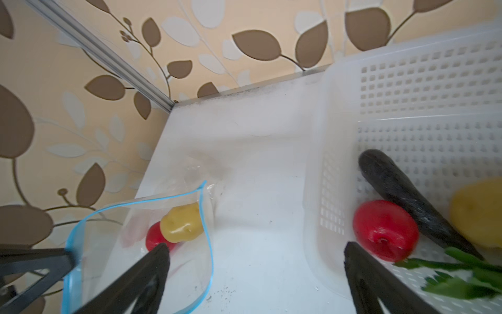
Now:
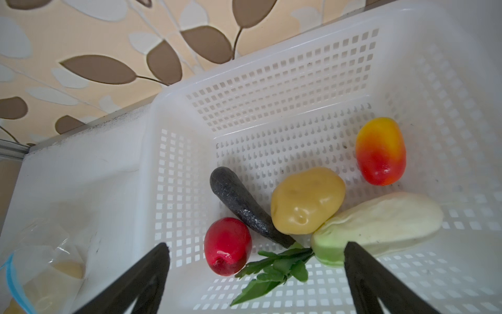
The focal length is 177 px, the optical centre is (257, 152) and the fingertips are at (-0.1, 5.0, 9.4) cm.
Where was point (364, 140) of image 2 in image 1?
out of view
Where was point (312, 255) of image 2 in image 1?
out of view
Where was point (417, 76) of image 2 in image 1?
out of view
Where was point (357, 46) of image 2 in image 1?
out of view
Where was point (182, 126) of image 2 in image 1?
[341, 99]
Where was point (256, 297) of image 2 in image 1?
[455, 296]
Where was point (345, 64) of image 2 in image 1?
out of view
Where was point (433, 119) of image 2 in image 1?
out of view
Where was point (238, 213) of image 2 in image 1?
[400, 200]
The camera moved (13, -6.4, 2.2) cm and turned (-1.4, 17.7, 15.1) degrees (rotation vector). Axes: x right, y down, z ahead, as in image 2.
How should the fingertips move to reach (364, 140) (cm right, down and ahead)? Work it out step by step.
In image 1: out of view, so can't triangulate
Estimated depth ~ 21.5 cm
Right of the camera ~ 13.0 cm
Down from the camera ~ -1.3 cm
Offset = (right, down, depth) - fingertips = (13.0, -1.3, 21.5) - (-0.1, 5.0, 9.4) = (13.1, -6.3, 12.1) cm
Is that point where the fingertips would close? no
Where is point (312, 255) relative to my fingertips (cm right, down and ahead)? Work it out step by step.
In image 1: out of view, so can't triangulate
Estimated depth ~ 19.2 cm
Right of the camera ~ 6.0 cm
Down from the camera ~ 10.5 cm
Offset = (right, down, depth) - fingertips = (6.0, 10.5, 19.2) - (-0.1, 5.0, 9.4) = (6.1, 5.5, 9.8) cm
Is that point where the fingertips would close? no
